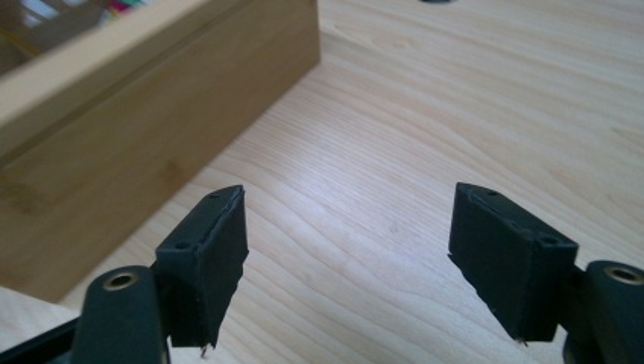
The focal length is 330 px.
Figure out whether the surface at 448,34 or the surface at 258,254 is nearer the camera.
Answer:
Comparing how far the surface at 258,254 and the surface at 448,34 are from the camera, the nearer is the surface at 258,254.
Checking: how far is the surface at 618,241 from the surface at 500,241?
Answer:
Going straight from the surface at 618,241 to the surface at 500,241 covers 14.5 centimeters.
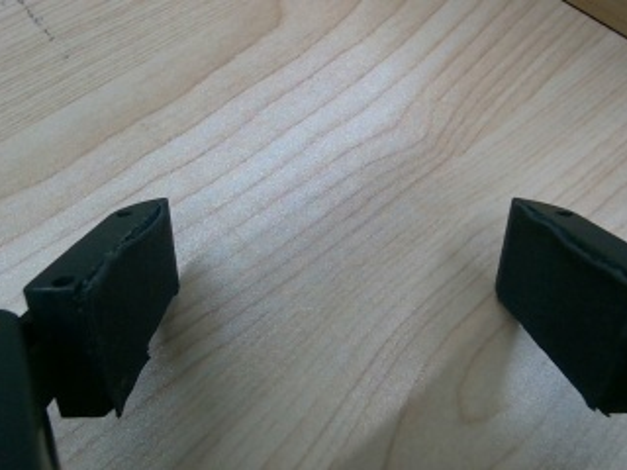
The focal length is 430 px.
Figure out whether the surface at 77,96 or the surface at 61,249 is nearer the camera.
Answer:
Comparing how far the surface at 61,249 and the surface at 77,96 are from the camera, the nearer is the surface at 61,249.
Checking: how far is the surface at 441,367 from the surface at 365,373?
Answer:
Going straight from the surface at 441,367 to the surface at 365,373 covers 1.7 centimeters.
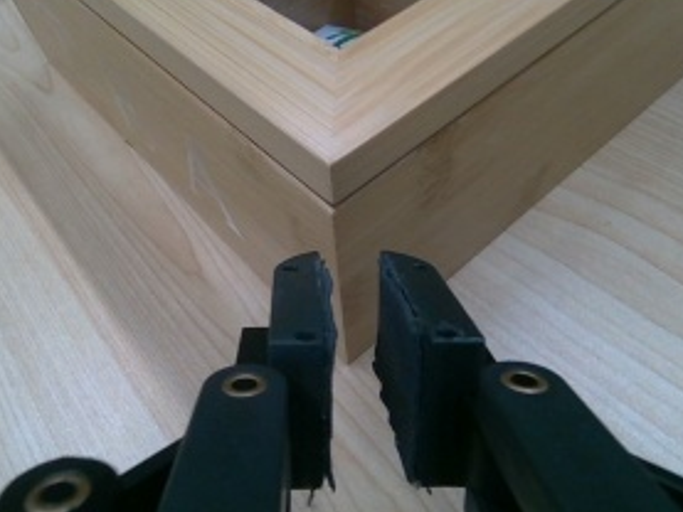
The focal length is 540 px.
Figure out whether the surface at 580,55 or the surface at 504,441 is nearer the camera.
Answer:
Comparing how far the surface at 504,441 and the surface at 580,55 are from the camera, the nearer is the surface at 504,441.
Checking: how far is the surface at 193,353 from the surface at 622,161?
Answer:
Going straight from the surface at 193,353 to the surface at 622,161 covers 17.0 centimeters.
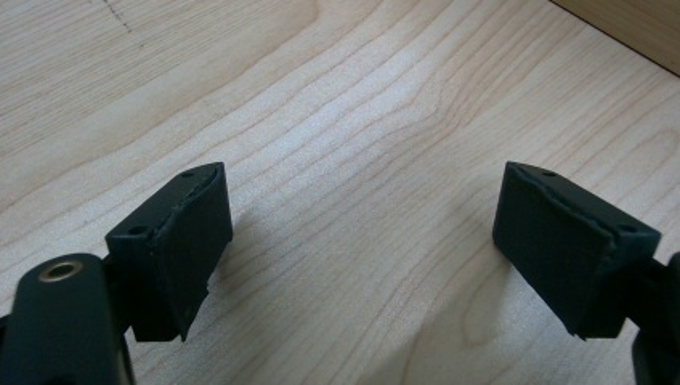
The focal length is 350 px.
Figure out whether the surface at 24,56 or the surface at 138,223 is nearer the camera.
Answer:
Comparing how far the surface at 138,223 and the surface at 24,56 are from the camera, the nearer is the surface at 138,223.
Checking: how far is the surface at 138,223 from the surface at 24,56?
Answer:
Going straight from the surface at 138,223 to the surface at 24,56 covers 11.7 centimeters.
